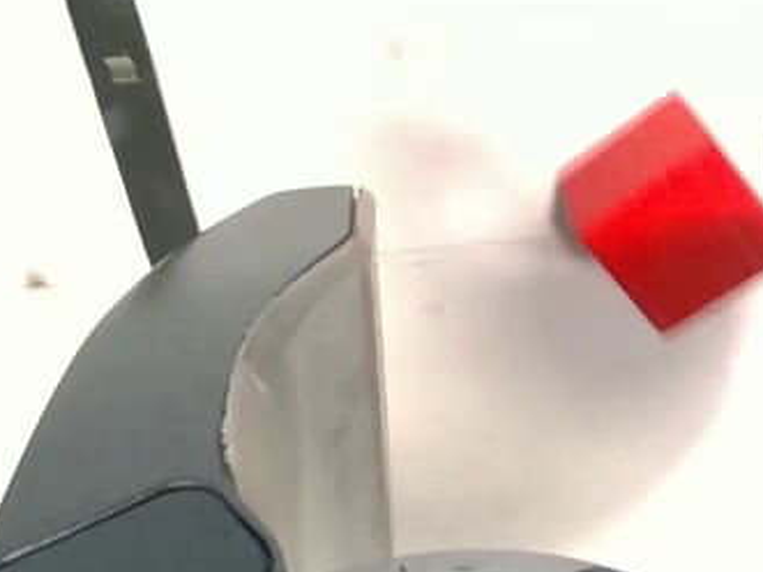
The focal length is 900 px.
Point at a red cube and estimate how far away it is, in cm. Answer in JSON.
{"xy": [674, 208], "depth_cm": 22.4}
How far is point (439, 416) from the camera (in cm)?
30.7
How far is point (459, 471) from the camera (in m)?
0.319
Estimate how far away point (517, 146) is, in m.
0.258
